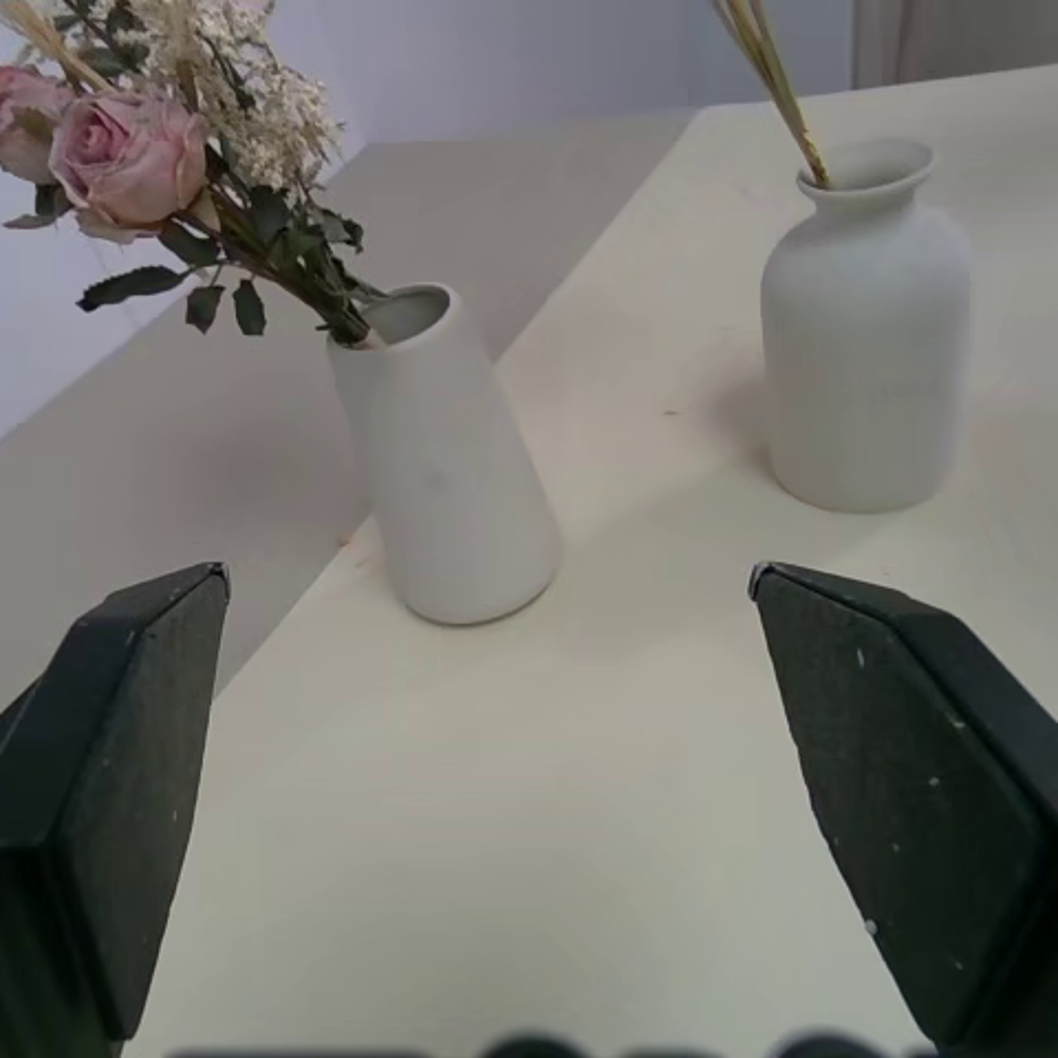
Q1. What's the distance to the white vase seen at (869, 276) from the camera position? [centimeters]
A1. 30.8 cm

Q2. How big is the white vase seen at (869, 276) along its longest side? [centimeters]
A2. 14.9 cm

